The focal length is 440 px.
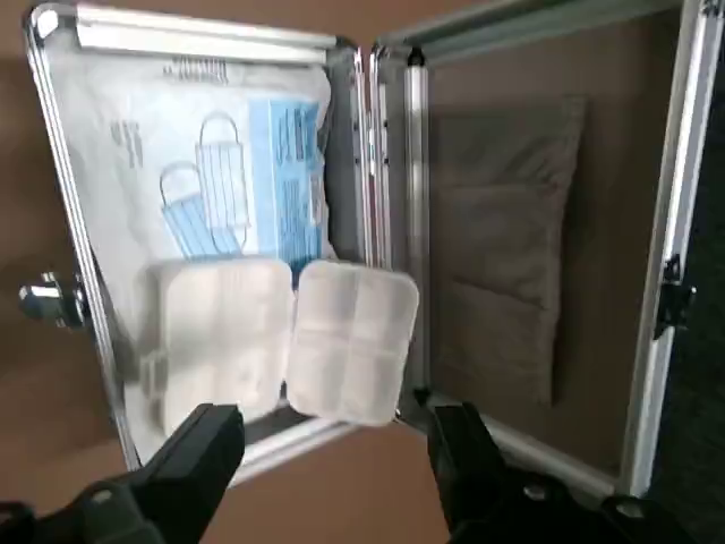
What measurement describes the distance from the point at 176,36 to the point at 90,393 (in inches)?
9.74

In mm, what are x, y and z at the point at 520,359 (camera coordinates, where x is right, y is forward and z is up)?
(89, 253, -48)

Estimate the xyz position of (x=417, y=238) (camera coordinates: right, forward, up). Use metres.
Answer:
(0.034, 0.294, 0.026)

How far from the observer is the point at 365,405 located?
28.7 cm

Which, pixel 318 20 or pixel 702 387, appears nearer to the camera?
pixel 318 20

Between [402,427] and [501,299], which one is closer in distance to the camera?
[501,299]

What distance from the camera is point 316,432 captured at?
296 mm

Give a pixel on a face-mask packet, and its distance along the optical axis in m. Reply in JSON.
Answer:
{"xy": [125, 170], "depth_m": 0.218}

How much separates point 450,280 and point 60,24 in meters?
0.233

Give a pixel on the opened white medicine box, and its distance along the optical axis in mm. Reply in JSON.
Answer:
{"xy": [227, 334], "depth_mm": 271}

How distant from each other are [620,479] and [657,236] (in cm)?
12.9

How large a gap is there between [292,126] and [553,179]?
0.148 metres

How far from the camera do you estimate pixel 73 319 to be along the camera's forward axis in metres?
0.201

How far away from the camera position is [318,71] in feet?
0.878

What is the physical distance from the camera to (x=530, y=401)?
0.256m

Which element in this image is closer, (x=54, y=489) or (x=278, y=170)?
(x=278, y=170)

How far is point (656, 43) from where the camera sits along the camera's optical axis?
0.566ft

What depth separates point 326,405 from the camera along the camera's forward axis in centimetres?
29.3

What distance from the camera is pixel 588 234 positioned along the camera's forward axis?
20.5 cm
